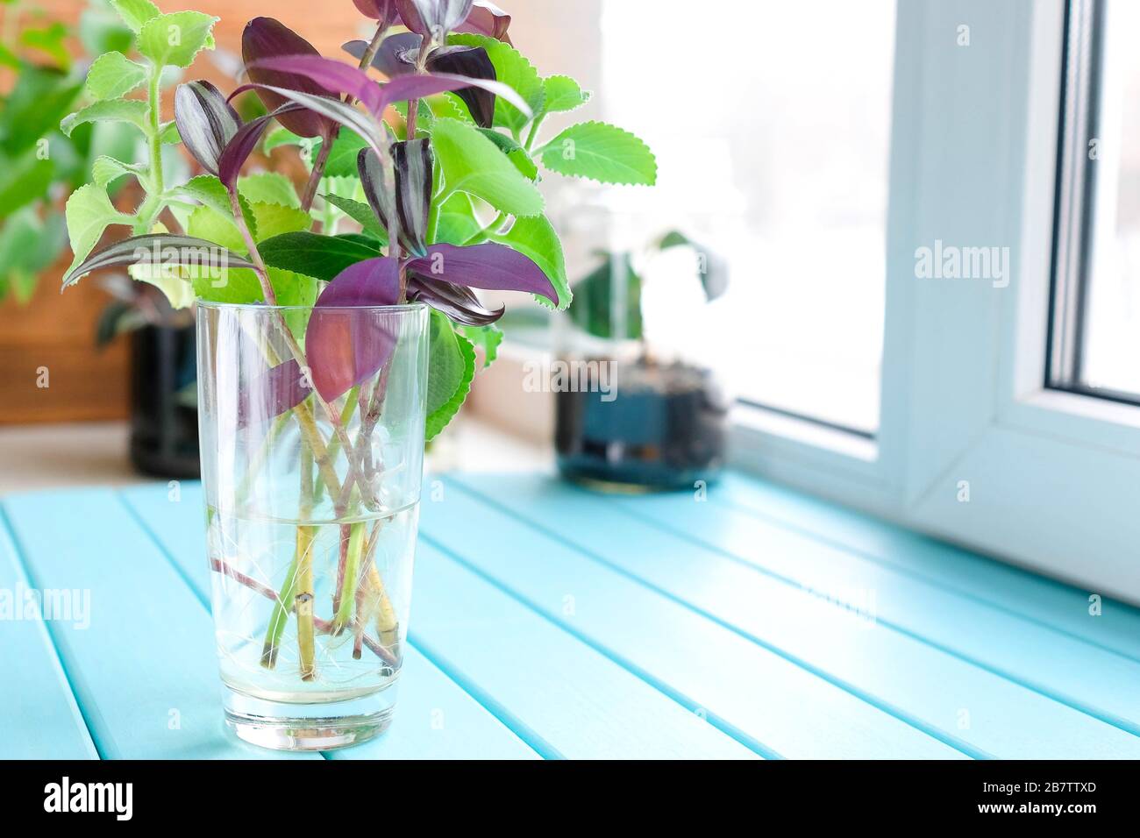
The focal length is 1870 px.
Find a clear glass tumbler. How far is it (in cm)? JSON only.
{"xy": [310, 515], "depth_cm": 62.7}
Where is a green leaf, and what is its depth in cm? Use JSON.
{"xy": [447, 372], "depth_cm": 66.0}
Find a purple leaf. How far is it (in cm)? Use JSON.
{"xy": [369, 88], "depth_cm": 57.9}
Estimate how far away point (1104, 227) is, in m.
0.852
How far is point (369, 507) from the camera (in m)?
0.632
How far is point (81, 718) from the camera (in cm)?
67.7
